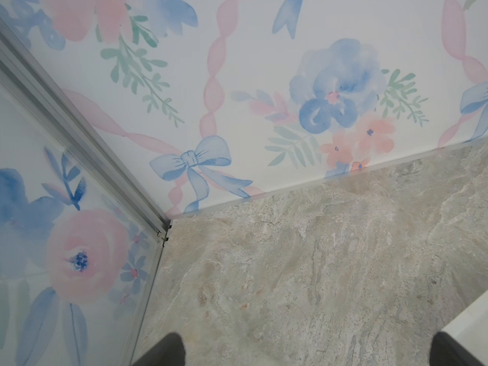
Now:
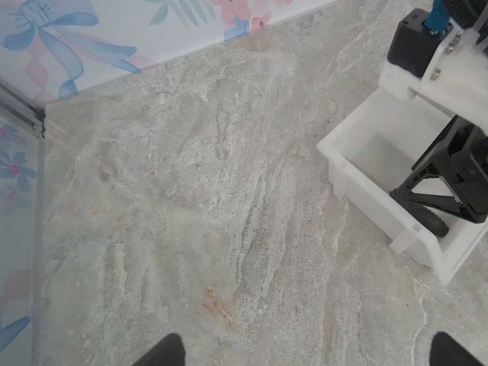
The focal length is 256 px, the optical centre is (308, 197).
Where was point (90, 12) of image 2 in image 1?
[227, 157]
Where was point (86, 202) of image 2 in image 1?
[181, 325]
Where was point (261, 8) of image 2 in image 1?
[362, 155]
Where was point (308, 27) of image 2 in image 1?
[406, 174]
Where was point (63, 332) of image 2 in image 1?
out of view
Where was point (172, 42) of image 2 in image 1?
[281, 178]
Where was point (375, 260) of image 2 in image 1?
out of view
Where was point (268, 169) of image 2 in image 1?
[363, 329]
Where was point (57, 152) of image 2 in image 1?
[170, 265]
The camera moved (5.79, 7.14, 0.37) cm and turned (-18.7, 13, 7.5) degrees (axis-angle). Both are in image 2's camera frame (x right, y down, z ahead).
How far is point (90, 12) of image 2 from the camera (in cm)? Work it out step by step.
In image 1: (227, 157)
Lens distortion: small, but non-square pixels can throw off triangulation
Estimated depth ~ 36.8 cm
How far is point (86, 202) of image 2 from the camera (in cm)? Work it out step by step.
In image 1: (181, 325)
Lens distortion: small, but non-square pixels can throw off triangulation
Estimated depth ~ 34.7 cm
